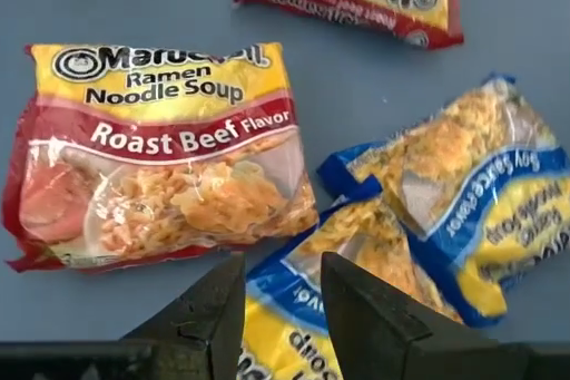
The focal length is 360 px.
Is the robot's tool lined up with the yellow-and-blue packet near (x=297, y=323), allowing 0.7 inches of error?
no
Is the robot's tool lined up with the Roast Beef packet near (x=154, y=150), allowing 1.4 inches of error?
no
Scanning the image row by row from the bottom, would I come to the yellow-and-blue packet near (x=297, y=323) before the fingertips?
yes
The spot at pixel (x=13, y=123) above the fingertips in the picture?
yes
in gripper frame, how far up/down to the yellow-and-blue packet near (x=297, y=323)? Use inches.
1.4 down
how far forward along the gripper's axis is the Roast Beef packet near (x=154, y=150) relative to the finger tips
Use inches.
1.7
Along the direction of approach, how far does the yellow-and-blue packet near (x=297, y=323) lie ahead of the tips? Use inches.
0.7
